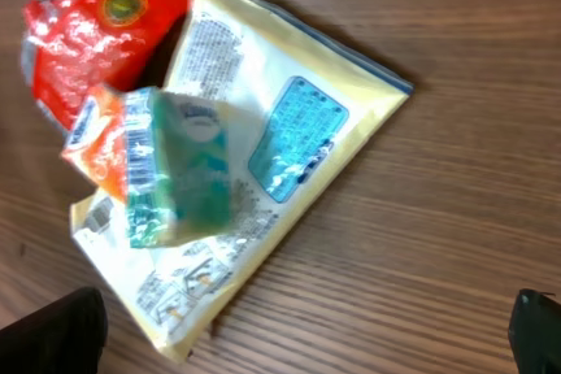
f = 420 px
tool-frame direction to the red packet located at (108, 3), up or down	Up.
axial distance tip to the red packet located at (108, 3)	21 cm.
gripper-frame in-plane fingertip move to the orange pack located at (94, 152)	13 cm left, then 3 cm down.
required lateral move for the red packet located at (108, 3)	Left.
